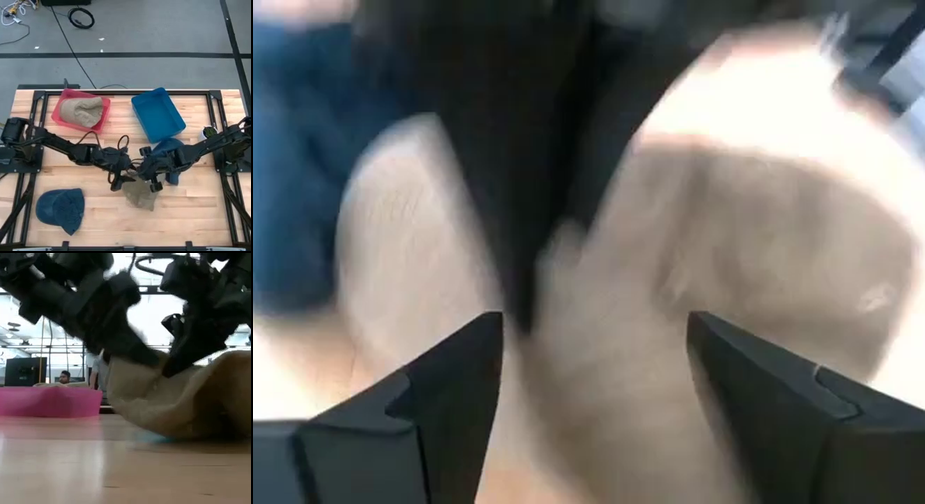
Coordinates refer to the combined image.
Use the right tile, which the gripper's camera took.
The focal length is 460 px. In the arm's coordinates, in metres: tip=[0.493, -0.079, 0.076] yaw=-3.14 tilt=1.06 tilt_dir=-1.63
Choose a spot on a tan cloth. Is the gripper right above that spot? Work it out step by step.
Tan cloth: at (719, 239)
Going straight down, the gripper lands at: (560, 440)
Error right in the picture ≈ 0.083 m
Error up in the picture ≈ 0.103 m
Picture right, in the arm's axes = (cos(yaw), sin(yaw)) = (cos(-3.14), sin(-3.14)) = (-1.000, -0.002)
Picture up, in the arm's axes = (-sin(yaw), cos(yaw)) = (0.002, -1.000)
Move = error right · picture right + error up · picture up = 0.083 · (-1.000, -0.002) + 0.103 · (0.002, -1.000) = (-0.083, -0.103) m
Target = tip + move = (0.493, -0.079) + (-0.083, -0.103) = (0.410, -0.182) m
Distance to move = √((-0.083)² + (-0.103)²) = 0.132 m
Lined up (within 0.02 m)? 0.132 ≥ 0.02, so no
